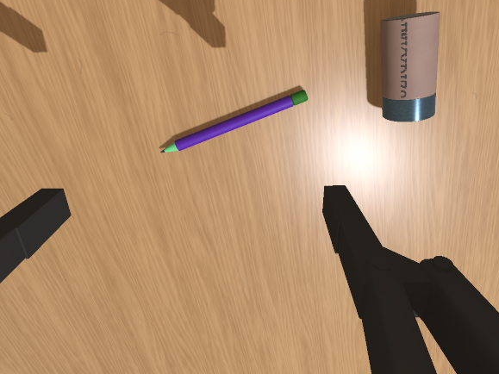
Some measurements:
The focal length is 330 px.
### Which way, up or down in the wrist camera picture, should the jaws move so they point straight at the battery at (409, 65)?
a: down
b: up
b

### Is the battery at (409, 65) located on the left relative to the gripper in this image?
a: No
b: Yes
a

### What side-to-side motion aligns the claw with the spot at pixel (269, 156)?
a: left 1.2 inches
b: right 1.2 inches
b

### What left/right and up/down correction puts the spot at pixel (307, 264) dead ahead of the jaws?
a: left 2.4 inches / up 5.2 inches
b: right 2.4 inches / up 5.2 inches
c: left 2.4 inches / down 5.2 inches
d: right 2.4 inches / down 5.2 inches
d

